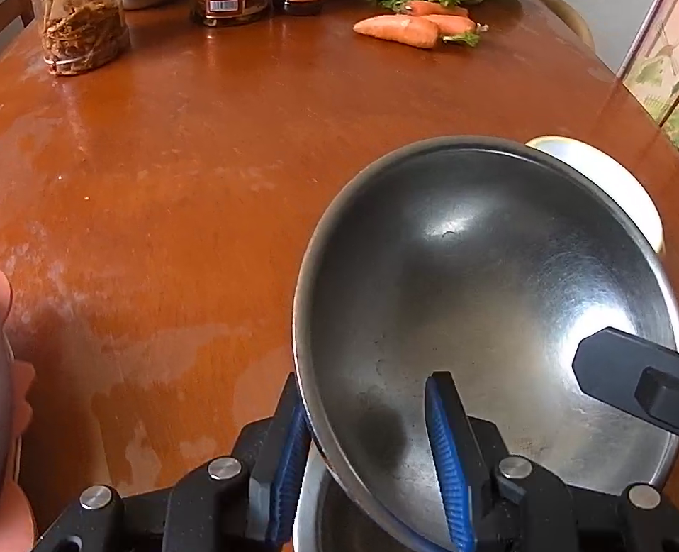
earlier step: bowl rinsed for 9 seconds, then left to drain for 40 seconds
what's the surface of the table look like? glossy reddish-brown with dull, smudgy patches
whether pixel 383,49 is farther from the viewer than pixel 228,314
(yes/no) yes
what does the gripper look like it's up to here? it seems to be lifting or stacking a metal bowl.
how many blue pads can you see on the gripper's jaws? there are two blue pads.
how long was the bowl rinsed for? 9 seconds
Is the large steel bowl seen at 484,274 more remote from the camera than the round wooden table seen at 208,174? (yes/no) no
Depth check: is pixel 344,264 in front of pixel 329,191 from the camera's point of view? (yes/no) yes
